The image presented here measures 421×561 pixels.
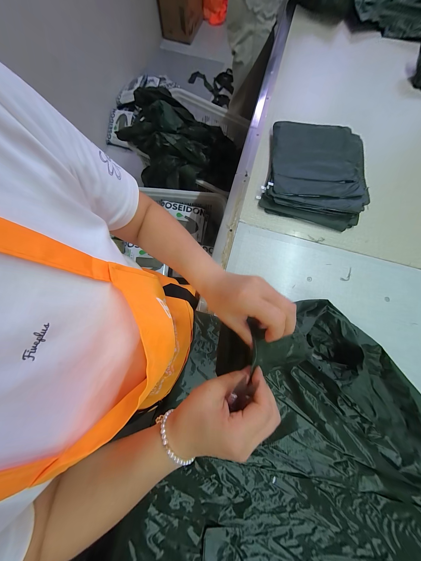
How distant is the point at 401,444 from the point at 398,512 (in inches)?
5.08

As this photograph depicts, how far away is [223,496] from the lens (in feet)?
1.226

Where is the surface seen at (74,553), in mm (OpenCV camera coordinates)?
(-142, 285, 189)

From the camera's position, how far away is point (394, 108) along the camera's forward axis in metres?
0.908

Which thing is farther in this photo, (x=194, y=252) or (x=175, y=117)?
(x=175, y=117)

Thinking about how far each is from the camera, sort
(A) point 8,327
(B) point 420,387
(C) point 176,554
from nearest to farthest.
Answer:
(A) point 8,327, (C) point 176,554, (B) point 420,387

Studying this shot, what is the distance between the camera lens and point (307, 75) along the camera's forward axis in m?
0.853

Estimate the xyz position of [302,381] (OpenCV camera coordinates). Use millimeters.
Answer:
(220, 241, 431)

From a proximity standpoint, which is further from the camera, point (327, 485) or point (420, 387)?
point (420, 387)

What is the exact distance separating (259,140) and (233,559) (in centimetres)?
107.9

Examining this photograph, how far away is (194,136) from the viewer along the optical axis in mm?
1068

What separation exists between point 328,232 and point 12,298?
0.671m

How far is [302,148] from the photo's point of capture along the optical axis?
0.621m

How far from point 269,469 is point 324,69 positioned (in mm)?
1511

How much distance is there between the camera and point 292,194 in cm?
55.0

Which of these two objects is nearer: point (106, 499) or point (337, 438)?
point (106, 499)

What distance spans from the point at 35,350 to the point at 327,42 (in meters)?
1.472

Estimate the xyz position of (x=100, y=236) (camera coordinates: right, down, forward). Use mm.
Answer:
(-115, -46, 189)

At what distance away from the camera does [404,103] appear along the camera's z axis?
2.916ft

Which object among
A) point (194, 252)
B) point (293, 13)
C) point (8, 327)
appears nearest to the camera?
point (8, 327)

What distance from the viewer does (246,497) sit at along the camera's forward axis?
366 millimetres

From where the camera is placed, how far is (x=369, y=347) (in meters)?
0.433

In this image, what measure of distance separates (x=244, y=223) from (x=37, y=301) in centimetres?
51.3
